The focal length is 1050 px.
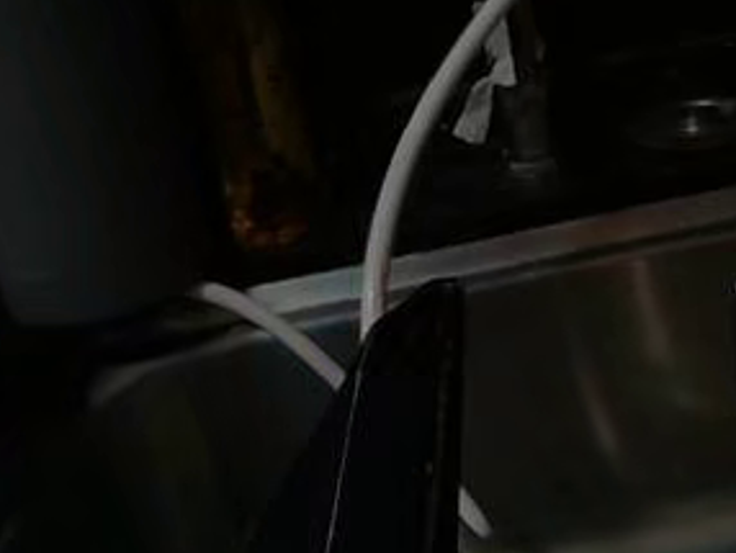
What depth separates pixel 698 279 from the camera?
549 mm

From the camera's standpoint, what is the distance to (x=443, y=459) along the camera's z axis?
81 millimetres

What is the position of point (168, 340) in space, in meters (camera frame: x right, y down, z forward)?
(-0.103, 0.032, 0.573)

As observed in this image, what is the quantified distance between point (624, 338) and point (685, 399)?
0.05 metres

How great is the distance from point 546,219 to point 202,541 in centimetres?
24.6

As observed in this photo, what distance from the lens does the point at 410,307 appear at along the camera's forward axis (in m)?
0.10

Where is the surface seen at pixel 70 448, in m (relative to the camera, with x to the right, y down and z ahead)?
(-0.133, 0.077, 0.507)

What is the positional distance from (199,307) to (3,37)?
0.17 m

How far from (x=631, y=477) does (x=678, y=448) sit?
0.03 meters

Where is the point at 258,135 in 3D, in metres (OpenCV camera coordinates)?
(-0.059, -0.078, 0.575)

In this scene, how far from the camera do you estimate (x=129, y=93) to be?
519mm

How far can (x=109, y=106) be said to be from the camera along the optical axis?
51.4cm

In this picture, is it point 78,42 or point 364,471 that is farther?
point 78,42

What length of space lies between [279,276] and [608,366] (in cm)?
18.8

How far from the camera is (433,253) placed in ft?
1.89

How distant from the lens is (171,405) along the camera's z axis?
0.56 metres

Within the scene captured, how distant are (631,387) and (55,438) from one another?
0.29 meters

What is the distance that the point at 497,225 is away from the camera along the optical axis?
0.58 metres

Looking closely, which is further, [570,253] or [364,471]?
[570,253]

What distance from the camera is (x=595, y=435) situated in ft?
1.90

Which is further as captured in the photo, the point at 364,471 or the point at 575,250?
the point at 575,250
